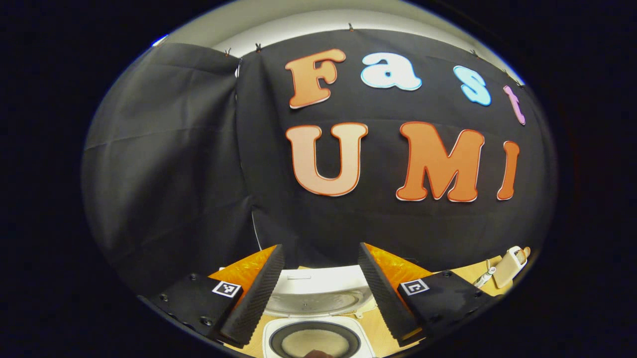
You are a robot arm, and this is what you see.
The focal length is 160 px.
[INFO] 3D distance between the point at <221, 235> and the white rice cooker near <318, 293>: 63.8 cm
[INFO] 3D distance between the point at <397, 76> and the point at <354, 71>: 16.5 cm
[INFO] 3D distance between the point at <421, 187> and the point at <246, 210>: 79.1 cm
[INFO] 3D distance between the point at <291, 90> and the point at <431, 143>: 59.1 cm
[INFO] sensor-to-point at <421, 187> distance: 46.5 cm
